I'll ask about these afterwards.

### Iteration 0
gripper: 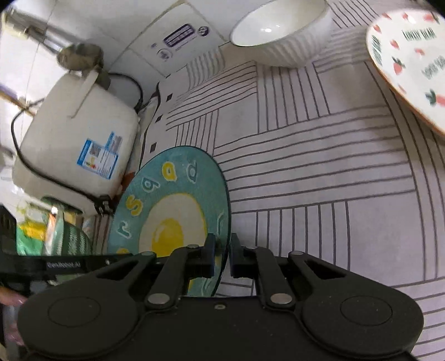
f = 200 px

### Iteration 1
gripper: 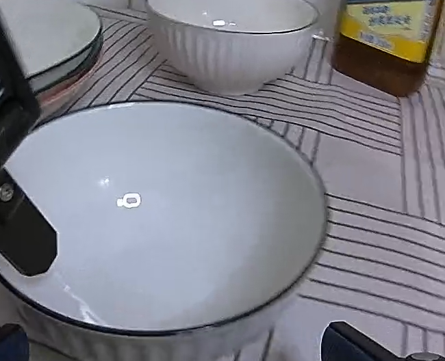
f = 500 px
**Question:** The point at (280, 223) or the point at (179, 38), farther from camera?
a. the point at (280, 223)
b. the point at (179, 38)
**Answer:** b

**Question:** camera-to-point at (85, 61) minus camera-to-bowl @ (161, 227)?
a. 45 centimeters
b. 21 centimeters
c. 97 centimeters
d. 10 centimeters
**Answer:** d

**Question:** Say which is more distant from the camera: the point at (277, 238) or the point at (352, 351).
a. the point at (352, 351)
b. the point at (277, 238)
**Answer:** b

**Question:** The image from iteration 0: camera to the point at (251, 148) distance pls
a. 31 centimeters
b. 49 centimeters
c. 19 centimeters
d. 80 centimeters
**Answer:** c

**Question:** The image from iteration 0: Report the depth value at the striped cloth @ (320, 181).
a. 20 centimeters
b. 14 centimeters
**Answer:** b

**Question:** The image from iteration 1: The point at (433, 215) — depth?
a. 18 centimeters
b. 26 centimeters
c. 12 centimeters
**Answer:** b

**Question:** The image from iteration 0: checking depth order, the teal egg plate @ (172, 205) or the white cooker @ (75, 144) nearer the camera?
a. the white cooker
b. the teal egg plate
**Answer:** b

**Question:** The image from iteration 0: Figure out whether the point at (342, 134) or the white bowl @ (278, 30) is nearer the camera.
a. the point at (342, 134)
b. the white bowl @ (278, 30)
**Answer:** a

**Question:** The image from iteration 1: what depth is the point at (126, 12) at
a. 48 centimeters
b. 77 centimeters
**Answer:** a

